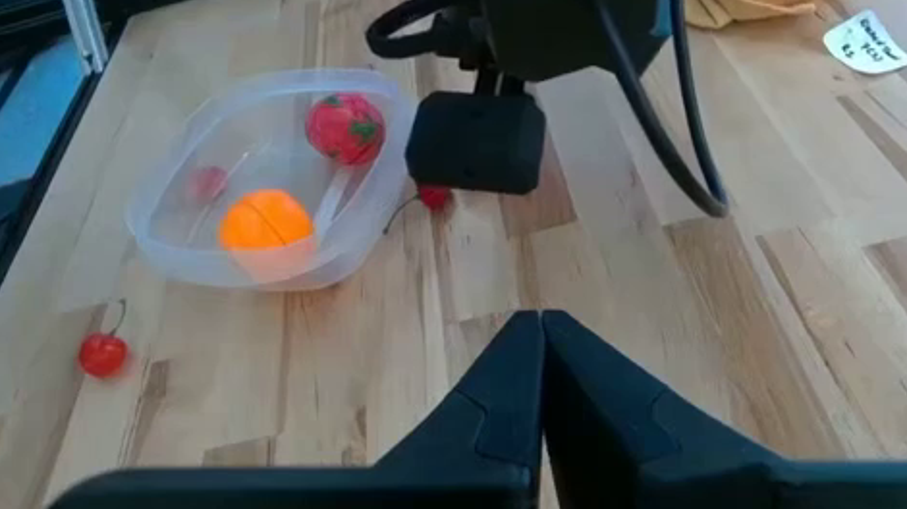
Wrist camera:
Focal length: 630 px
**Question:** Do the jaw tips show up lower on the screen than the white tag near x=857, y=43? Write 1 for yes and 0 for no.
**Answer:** 1.

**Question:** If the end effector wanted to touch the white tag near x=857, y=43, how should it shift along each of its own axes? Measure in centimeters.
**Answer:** Move 24.2cm right, 2.5cm up and 34.8cm forward.

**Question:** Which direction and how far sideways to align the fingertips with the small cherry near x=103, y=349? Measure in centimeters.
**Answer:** About 23.3cm left, I think.

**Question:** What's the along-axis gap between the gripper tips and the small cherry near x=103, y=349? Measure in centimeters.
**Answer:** 21.8cm more.

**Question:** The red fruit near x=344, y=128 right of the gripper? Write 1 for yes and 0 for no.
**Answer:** 0

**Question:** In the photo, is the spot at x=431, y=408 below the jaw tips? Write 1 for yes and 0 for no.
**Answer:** 1.

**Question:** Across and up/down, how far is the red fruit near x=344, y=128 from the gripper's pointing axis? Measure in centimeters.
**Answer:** It's 10.5cm left and 2.8cm down.

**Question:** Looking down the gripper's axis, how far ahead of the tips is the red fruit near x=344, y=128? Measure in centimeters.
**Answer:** The red fruit near x=344, y=128: 31.9cm.

